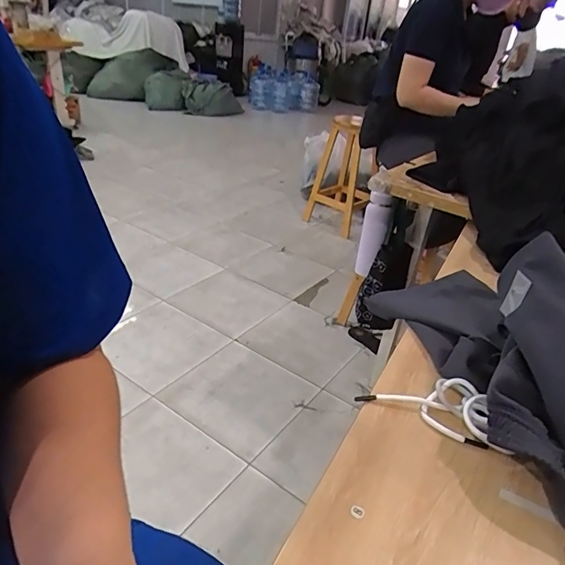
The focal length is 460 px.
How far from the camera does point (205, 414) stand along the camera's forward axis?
1.45 meters

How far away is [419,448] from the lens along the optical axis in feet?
1.48

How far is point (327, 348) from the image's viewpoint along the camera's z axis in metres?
1.83

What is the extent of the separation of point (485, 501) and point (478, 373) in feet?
0.45

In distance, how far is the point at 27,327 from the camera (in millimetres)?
282

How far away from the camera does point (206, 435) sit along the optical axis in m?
1.38

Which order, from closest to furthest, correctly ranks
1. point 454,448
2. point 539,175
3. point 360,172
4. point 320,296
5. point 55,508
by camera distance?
point 55,508, point 454,448, point 539,175, point 320,296, point 360,172

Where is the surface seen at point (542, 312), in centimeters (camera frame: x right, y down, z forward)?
(25.4, 2.9, 44.7)

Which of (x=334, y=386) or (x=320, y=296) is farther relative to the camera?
(x=320, y=296)

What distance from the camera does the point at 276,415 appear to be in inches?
59.19

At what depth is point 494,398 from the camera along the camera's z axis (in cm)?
42.6

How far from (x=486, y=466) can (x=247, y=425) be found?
106.5 cm

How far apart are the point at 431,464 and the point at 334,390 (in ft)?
3.90

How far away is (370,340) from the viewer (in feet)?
6.04

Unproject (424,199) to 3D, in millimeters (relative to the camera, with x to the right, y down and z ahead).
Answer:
(313, -184, 1013)

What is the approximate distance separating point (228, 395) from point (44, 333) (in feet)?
4.34

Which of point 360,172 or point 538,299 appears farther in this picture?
point 360,172

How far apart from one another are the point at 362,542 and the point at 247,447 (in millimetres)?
1032

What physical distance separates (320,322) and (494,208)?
1133 mm

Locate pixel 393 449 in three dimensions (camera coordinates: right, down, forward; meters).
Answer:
(0.108, 0.163, 0.446)

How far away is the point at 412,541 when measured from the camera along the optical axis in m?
0.37

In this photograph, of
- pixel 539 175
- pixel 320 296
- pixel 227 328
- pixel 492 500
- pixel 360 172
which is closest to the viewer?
pixel 492 500

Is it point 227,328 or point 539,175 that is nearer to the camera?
point 539,175
